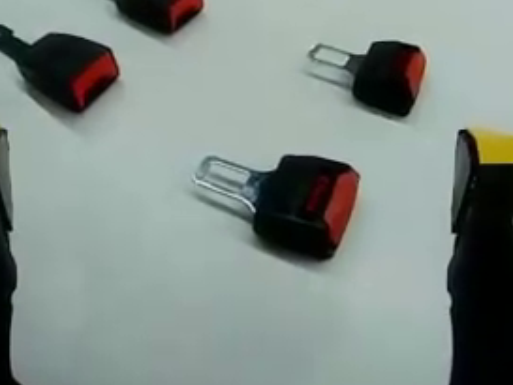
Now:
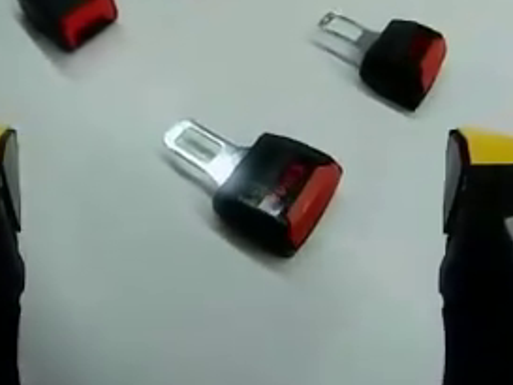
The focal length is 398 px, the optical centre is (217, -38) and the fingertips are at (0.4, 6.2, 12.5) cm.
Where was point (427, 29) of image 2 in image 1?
[406, 45]
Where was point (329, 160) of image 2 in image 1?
[348, 168]
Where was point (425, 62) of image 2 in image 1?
[409, 74]
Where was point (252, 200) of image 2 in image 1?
[289, 213]
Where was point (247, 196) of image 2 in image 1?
[283, 211]
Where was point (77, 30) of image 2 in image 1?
[85, 91]
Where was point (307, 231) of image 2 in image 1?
[340, 233]
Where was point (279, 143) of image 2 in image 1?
[300, 161]
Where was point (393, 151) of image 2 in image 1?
[397, 154]
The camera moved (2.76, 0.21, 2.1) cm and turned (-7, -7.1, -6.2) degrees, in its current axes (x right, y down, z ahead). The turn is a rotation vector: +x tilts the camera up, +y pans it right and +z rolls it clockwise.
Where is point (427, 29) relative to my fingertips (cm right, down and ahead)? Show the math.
Same point in image 1: (406, 45)
Lens distortion: too large to triangulate
Estimated depth ≈ 22.9 cm
Right of the camera ≈ 13.5 cm
Down from the camera ≈ 4.3 cm
Offset = (right, down, depth) - fingertips = (13.5, 4.3, 22.9) - (0.4, 6.2, 12.5) = (13.1, -1.9, 10.4) cm
Between the fingers? no
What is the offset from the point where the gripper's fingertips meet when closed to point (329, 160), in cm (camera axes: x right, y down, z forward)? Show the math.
Same point in image 1: (348, 168)
Lens distortion: too large to triangulate
Estimated depth ≈ 15.8 cm
Right of the camera ≈ 5.0 cm
Down from the camera ≈ 8.9 cm
Offset = (right, down, depth) - fingertips = (5.0, 8.9, 15.8) - (0.4, 6.2, 12.5) = (4.6, 2.7, 3.3) cm
Between the fingers? no
